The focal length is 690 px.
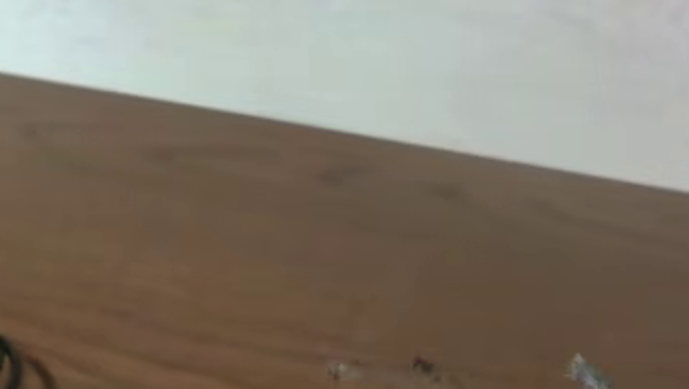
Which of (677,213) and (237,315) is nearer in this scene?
(237,315)

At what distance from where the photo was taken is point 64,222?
42.2 cm

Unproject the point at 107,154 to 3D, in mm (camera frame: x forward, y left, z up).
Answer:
(509, 181, 31)

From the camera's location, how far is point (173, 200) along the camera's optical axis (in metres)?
0.469

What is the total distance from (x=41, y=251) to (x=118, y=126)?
18.5 centimetres

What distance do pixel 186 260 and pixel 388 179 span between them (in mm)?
203

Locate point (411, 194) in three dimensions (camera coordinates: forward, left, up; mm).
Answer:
(545, -49, -1)

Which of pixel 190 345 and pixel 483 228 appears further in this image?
pixel 483 228

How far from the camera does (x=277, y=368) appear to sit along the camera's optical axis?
34.7cm

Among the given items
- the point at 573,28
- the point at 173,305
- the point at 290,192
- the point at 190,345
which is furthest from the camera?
the point at 573,28

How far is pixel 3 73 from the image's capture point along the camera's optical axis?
0.605 m

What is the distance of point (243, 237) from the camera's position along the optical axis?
0.448 m

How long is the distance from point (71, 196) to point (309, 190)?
6.84 inches

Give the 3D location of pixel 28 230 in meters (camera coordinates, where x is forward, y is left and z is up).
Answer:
(0.405, 0.197, -0.022)

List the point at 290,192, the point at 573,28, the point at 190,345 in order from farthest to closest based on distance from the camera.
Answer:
the point at 573,28 → the point at 290,192 → the point at 190,345

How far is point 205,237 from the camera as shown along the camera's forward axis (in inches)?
17.30

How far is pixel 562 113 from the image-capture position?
615mm

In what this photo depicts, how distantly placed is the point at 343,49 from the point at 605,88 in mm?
214

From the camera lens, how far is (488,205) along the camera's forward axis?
554 mm

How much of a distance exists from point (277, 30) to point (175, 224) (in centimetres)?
21.8

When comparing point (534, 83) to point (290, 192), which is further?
point (534, 83)

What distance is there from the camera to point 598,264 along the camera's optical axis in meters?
0.504

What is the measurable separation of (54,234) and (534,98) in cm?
40.4
